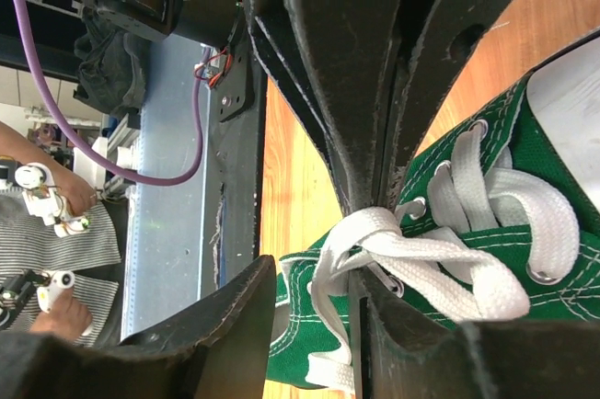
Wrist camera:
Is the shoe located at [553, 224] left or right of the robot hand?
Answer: right
